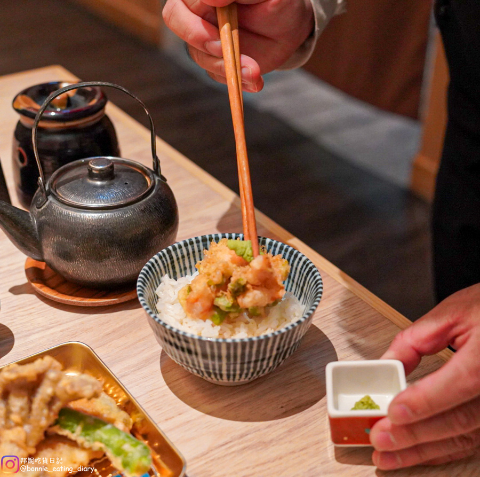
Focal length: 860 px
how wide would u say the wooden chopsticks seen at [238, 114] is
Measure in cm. 0.8
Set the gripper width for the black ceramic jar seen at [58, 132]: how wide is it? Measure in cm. 9.8
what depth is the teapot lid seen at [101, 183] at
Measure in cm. 62.0
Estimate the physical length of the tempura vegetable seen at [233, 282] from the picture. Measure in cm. 7.2
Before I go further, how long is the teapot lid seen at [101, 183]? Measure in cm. 7.6
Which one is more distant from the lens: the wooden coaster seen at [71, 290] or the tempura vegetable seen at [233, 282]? wooden coaster
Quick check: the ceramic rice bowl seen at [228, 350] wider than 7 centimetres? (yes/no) yes
